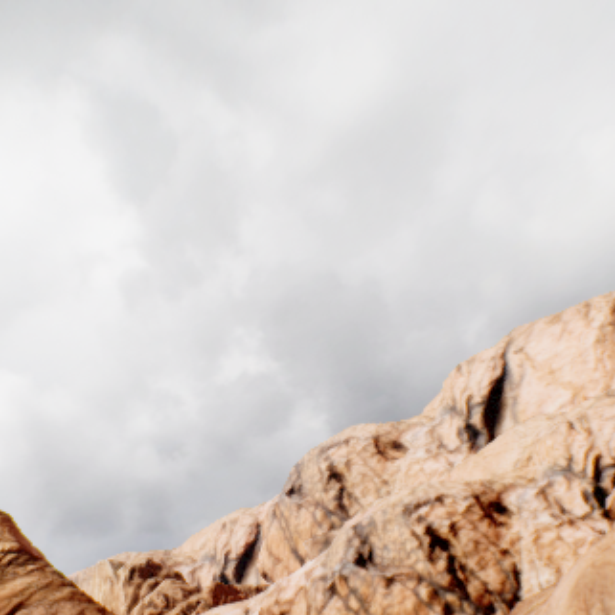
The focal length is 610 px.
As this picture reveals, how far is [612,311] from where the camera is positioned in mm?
74927

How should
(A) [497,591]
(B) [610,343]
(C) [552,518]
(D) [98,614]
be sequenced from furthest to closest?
1. (B) [610,343]
2. (C) [552,518]
3. (A) [497,591]
4. (D) [98,614]

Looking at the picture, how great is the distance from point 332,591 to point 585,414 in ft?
77.9

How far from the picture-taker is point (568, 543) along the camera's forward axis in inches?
1630

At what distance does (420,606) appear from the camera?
3958cm

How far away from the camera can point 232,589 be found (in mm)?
70233

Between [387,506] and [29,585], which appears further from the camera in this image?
[387,506]

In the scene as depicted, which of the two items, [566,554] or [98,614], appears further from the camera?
[566,554]

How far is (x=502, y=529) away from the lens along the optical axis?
143 ft

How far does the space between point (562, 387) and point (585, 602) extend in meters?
70.9

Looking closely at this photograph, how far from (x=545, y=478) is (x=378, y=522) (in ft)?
43.3

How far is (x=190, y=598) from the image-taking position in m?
69.5

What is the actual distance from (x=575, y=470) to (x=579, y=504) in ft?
9.02

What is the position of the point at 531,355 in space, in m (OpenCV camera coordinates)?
(28.54, 7.09, 81.94)

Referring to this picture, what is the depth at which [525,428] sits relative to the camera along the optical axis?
55185 mm

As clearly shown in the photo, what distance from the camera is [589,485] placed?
44.9 m

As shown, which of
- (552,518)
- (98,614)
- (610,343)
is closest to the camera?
(98,614)

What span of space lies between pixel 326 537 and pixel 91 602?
117 ft

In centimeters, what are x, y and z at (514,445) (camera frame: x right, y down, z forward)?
(1764, 1241, 5348)

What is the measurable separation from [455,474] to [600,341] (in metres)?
27.5

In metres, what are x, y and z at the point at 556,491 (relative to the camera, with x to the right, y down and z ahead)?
(18.28, 14.05, 45.71)

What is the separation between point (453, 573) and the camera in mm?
40741
